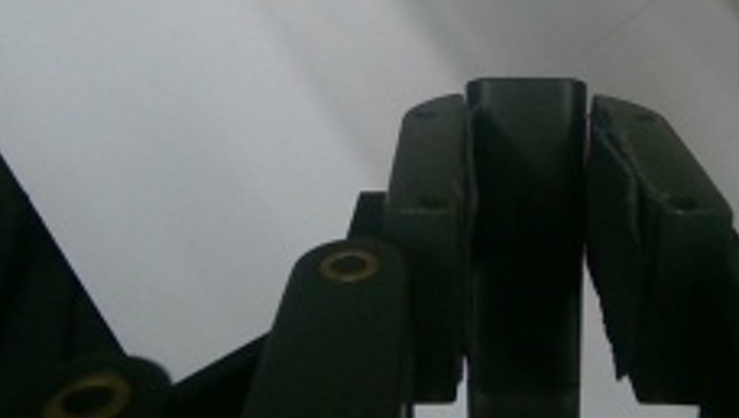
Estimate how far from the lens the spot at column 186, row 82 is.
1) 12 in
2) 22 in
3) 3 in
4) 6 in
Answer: 1) 12 in
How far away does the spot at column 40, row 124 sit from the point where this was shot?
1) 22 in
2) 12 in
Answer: 2) 12 in
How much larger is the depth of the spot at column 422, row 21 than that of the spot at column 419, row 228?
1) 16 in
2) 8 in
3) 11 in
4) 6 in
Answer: 2) 8 in
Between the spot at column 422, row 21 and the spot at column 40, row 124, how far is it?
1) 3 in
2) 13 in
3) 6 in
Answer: 3) 6 in
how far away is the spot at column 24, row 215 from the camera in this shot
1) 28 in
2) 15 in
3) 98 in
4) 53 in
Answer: 2) 15 in
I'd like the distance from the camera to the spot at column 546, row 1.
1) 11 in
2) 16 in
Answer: 1) 11 in
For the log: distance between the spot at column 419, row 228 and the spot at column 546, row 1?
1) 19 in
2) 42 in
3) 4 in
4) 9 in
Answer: 4) 9 in
